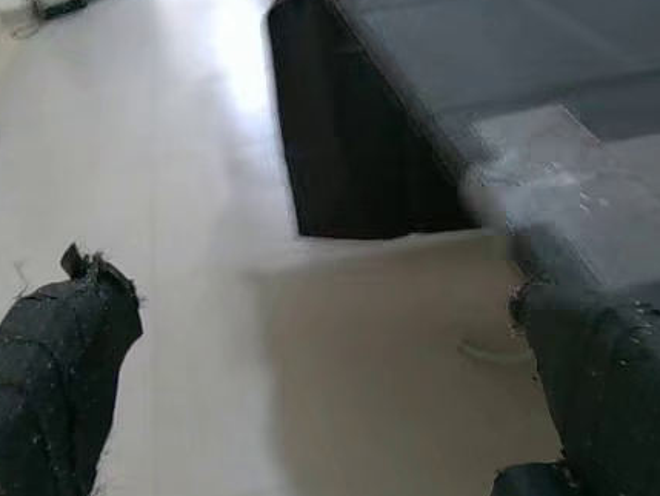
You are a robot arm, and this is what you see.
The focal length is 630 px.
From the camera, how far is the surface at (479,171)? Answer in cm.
The camera is 30.7 cm from the surface at (479,171).

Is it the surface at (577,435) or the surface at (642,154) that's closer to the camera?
That's the surface at (577,435).

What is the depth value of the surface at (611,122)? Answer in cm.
32.5 cm, roughly.

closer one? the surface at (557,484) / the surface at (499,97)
It looks like the surface at (557,484) is nearer.

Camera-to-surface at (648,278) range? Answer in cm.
That's 23.6 cm.

